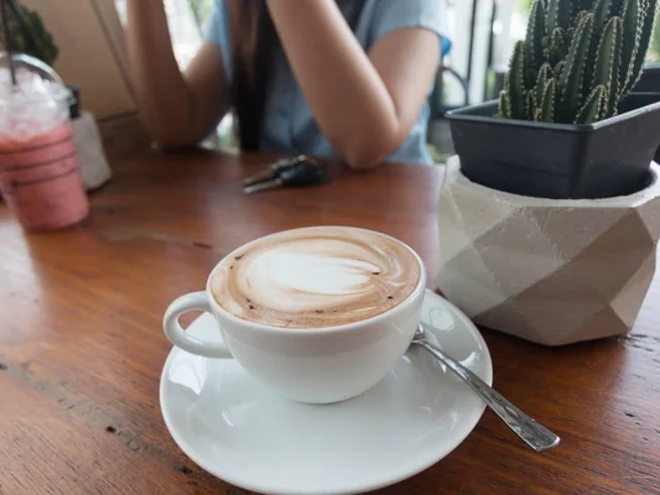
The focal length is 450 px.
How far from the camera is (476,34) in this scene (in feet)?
5.21

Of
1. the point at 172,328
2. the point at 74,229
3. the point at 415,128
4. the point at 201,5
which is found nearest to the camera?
the point at 172,328

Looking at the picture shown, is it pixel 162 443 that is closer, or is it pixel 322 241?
pixel 162 443

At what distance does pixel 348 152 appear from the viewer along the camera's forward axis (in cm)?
81

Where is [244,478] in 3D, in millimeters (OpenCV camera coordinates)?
(-45, 121, 232)

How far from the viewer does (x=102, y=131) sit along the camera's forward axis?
3.48ft

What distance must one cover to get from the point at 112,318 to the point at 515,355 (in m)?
0.37

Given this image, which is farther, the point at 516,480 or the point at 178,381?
the point at 178,381

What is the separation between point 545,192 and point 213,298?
24 cm

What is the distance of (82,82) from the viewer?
1.07 m

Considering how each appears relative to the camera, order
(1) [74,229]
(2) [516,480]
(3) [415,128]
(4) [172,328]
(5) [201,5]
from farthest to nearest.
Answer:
(5) [201,5]
(3) [415,128]
(1) [74,229]
(4) [172,328]
(2) [516,480]

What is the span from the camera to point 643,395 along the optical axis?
305 millimetres

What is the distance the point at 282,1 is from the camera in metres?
0.72

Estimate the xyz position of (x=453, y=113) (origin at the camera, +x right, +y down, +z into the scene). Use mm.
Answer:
(101, -110, 366)

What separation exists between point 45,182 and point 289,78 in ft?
2.07

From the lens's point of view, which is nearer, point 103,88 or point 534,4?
point 534,4

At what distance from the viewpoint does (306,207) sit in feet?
2.20

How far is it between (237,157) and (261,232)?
389 millimetres

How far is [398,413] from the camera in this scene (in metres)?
0.28

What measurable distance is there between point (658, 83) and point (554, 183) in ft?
1.71

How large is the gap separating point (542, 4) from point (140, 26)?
82 cm

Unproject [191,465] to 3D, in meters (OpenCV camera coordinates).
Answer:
(-0.09, 0.13, 0.27)

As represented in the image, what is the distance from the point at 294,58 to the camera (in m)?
0.77
